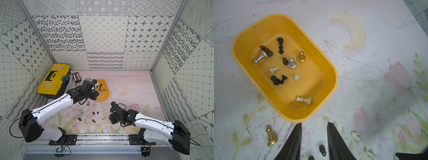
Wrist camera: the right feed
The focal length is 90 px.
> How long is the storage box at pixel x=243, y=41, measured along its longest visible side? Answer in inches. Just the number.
9.6
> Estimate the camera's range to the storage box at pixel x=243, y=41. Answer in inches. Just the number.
8.7
